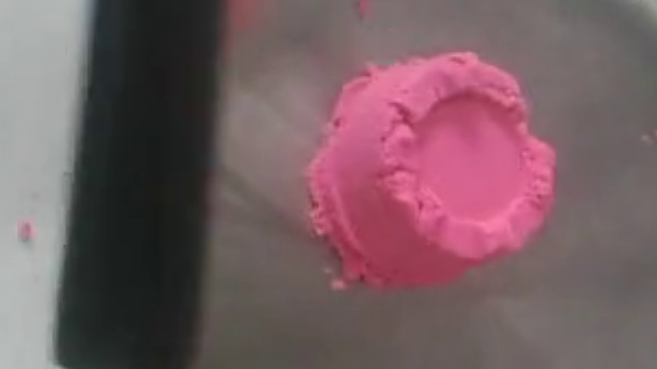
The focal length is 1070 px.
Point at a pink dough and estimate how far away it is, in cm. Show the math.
Pixel: (428, 177)
Edges: (309, 187), (554, 152)
Span in the image = sqrt((554 - 309)^2 + (187 - 152)^2) = 247 px
Physical span: about 8.2 cm
Depth = focal length * physical span / span in the image = 1070 * 8.2 / 247 = 35.5 cm
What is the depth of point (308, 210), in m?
0.360
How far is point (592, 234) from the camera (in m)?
0.402
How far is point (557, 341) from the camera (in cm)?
38.8
